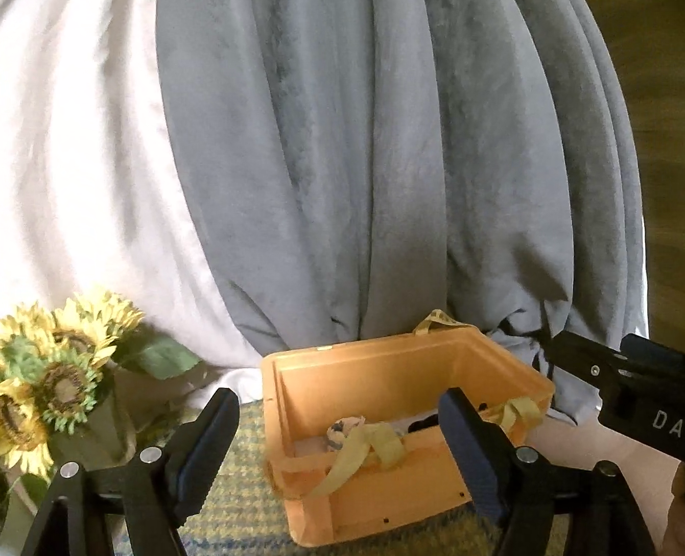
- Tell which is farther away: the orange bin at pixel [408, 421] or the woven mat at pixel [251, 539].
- the orange bin
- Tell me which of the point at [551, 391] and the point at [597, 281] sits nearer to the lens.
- the point at [551, 391]
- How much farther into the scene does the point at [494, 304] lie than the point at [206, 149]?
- approx. 0.146 meters
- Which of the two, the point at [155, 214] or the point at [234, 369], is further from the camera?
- the point at [234, 369]
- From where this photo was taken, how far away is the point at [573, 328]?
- approx. 0.397 meters
